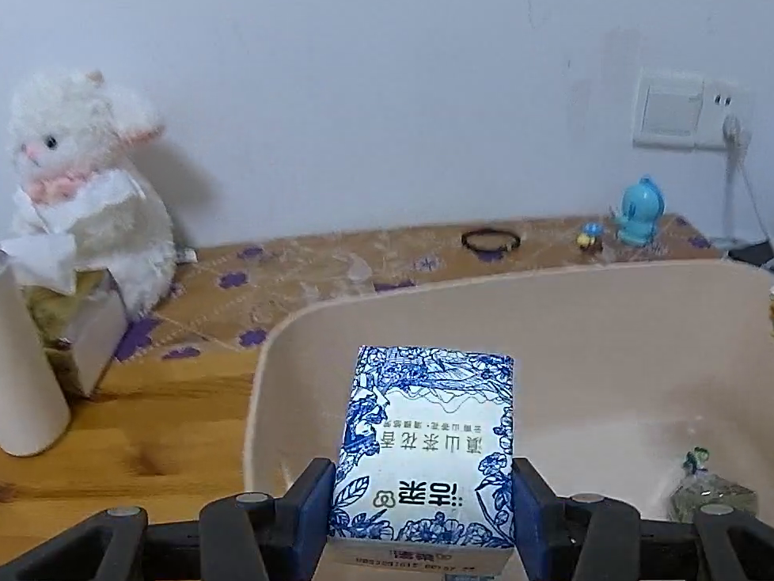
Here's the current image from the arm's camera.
**Question:** If the picture were mirrored horizontally, on which side of the white plush lamb would the blue toy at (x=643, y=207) show up, left or right?
**Answer:** left

**Question:** If the white plush lamb and the blue toy were packed in a box in reverse order from how the photo shows them, which side would the white plush lamb be on, right or left?
**Answer:** right

